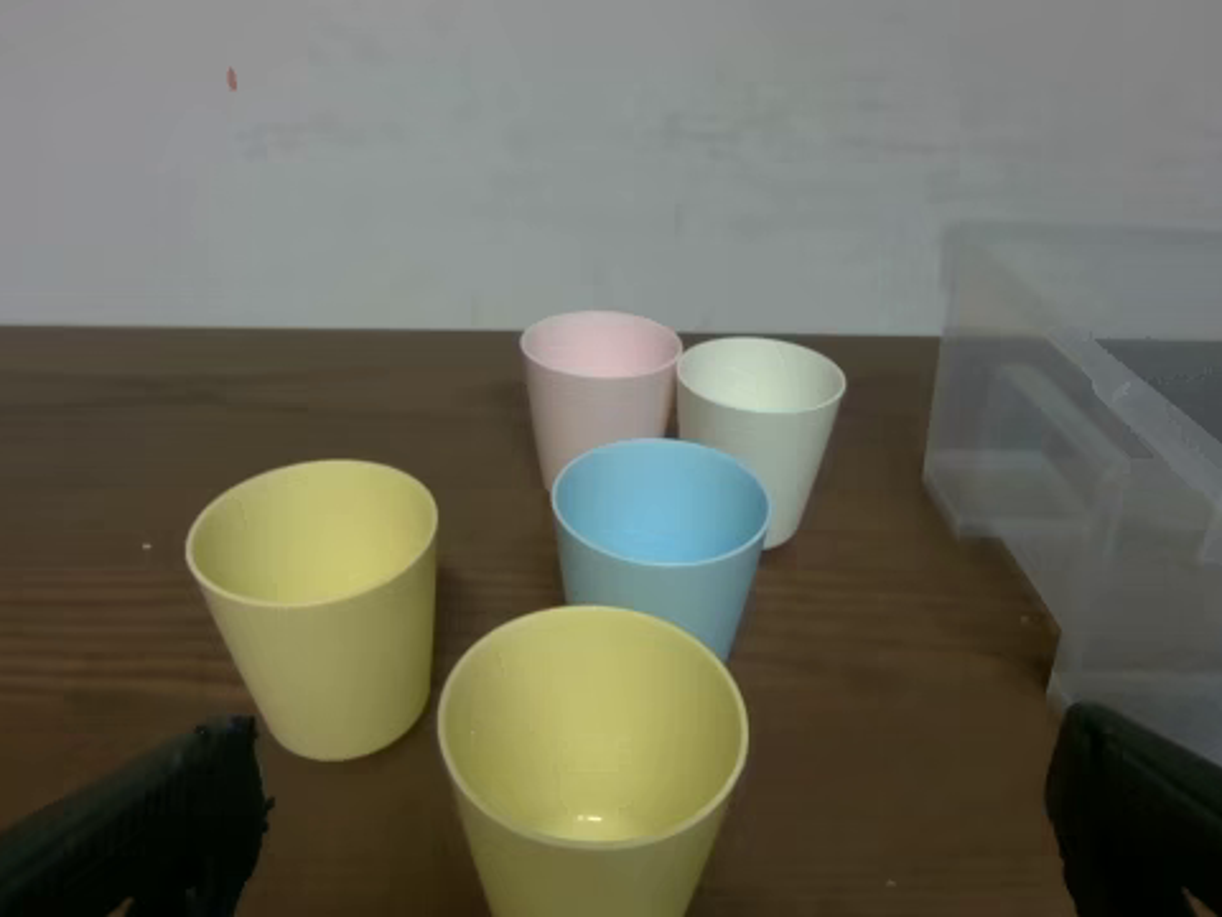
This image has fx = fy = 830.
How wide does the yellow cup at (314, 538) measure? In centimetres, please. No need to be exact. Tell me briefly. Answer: 7 centimeters
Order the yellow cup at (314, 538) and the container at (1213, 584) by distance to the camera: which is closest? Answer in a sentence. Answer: I'd say the container.
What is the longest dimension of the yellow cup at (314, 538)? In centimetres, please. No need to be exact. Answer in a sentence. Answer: I make the yellow cup at (314, 538) about 10 centimeters.
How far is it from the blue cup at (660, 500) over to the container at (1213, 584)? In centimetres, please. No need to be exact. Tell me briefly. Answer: 18 centimeters
